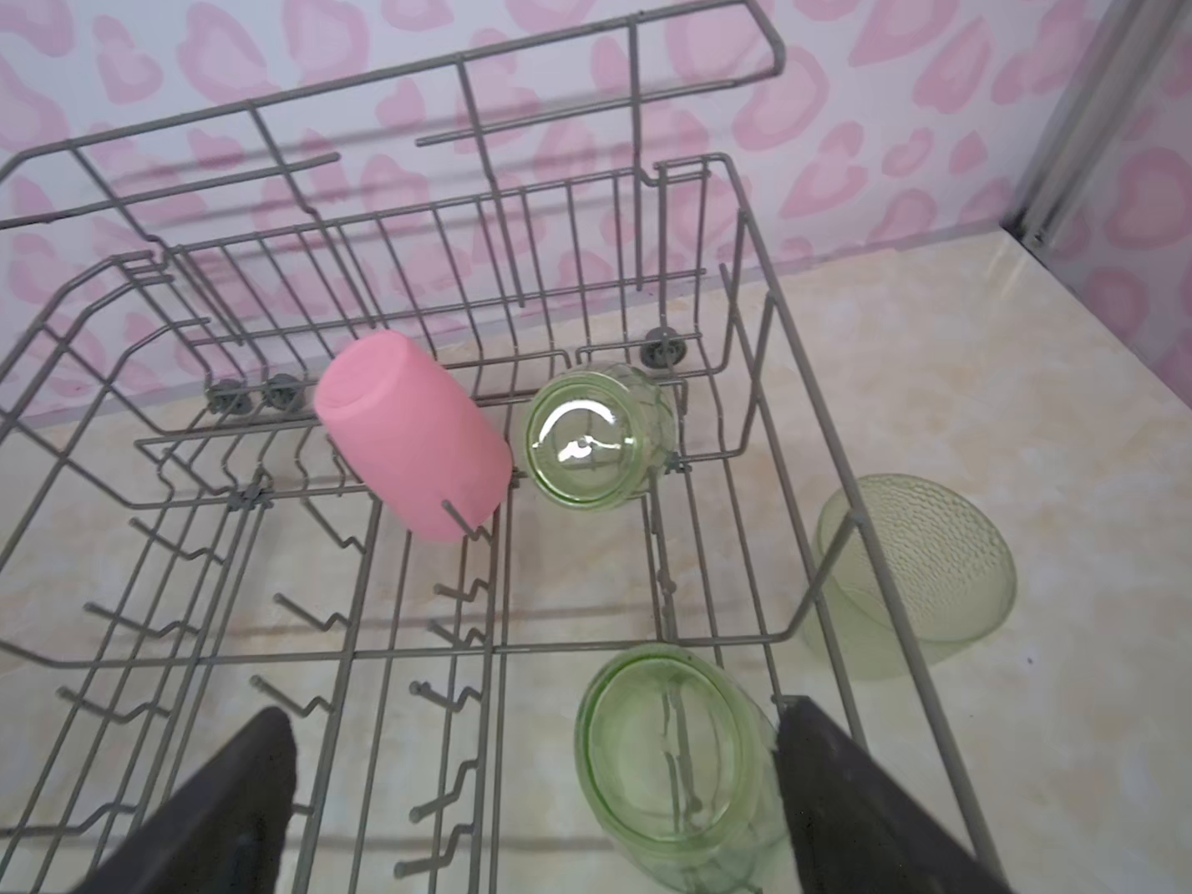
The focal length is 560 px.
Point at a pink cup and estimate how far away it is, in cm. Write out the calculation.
Position in the image: (413, 437)
Opposite edges: (341, 351), (487, 519)
Span in pixels = sqrt((487 - 341)^2 + (519 - 351)^2) = 223 px
Physical span: about 11.9 cm
Depth = focal length * physical span / span in pixels = 560 * 11.9 / 223 = 29.9 cm
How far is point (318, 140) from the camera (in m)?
0.42
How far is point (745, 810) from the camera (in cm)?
17.3
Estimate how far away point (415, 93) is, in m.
0.41
